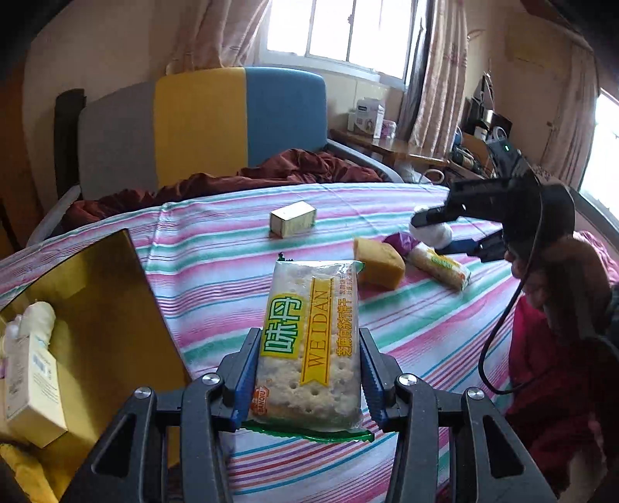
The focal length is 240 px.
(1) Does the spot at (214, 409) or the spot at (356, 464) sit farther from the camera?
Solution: The spot at (356, 464)
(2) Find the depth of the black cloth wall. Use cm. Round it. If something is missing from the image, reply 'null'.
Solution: null
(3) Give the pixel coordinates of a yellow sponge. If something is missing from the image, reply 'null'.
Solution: (379, 267)
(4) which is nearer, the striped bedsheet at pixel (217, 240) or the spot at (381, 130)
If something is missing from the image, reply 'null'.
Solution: The striped bedsheet at pixel (217, 240)
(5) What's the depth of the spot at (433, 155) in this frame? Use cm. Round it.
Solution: ~134 cm
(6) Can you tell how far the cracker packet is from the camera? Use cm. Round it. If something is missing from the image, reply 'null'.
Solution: ~10 cm
